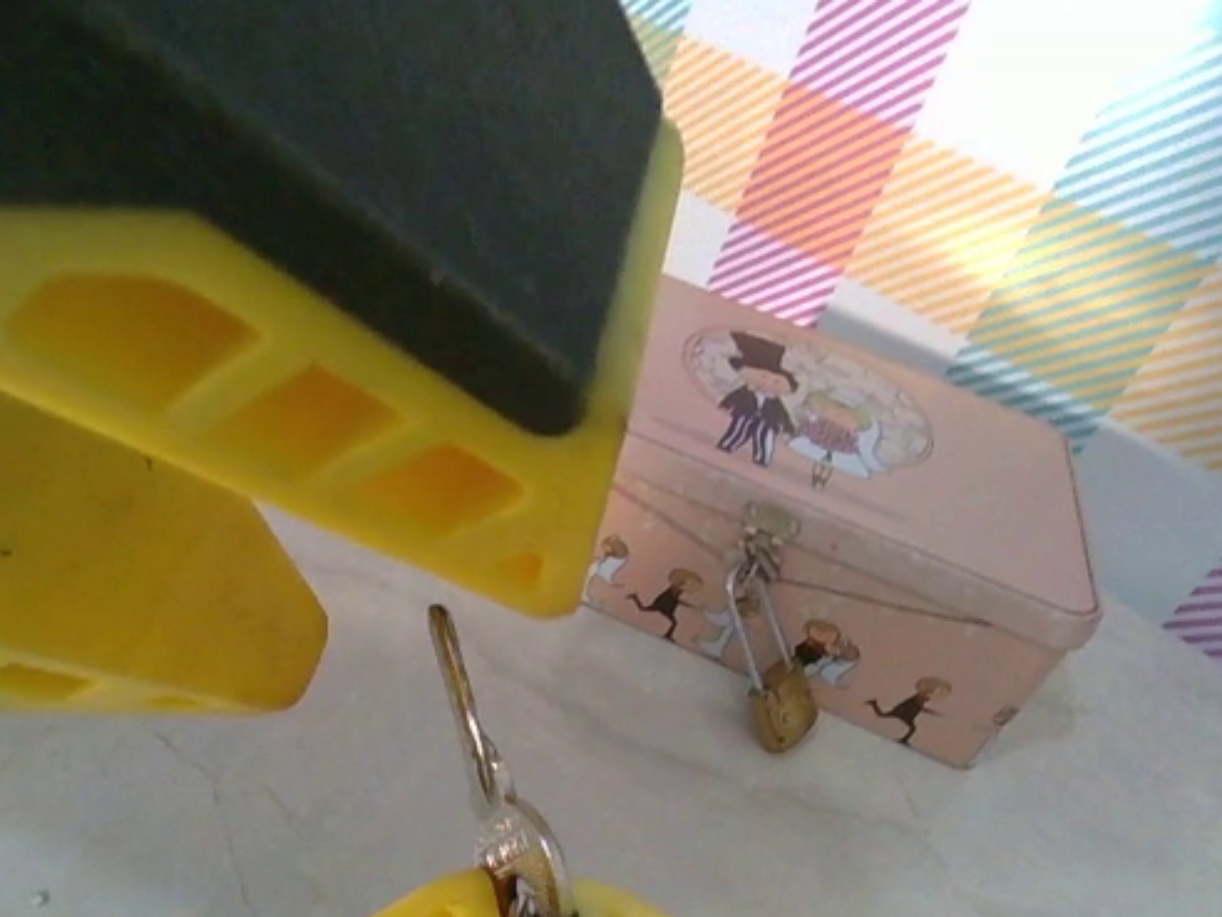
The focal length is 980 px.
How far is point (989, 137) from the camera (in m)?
0.530
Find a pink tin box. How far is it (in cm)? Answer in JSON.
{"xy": [932, 592], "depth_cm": 35.6}
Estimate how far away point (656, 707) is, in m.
0.383
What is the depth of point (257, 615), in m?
0.115
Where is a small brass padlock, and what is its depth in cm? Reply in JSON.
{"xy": [783, 709], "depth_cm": 37.1}
